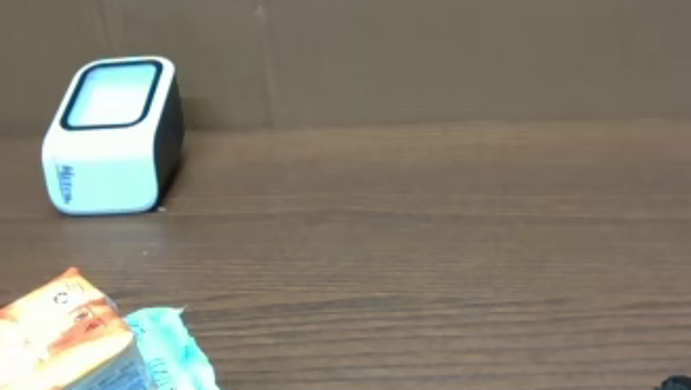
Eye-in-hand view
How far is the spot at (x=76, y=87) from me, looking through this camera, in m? around 0.550 metres
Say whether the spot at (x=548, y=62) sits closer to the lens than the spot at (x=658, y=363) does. no
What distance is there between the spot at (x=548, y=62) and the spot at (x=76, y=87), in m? around 0.396 metres
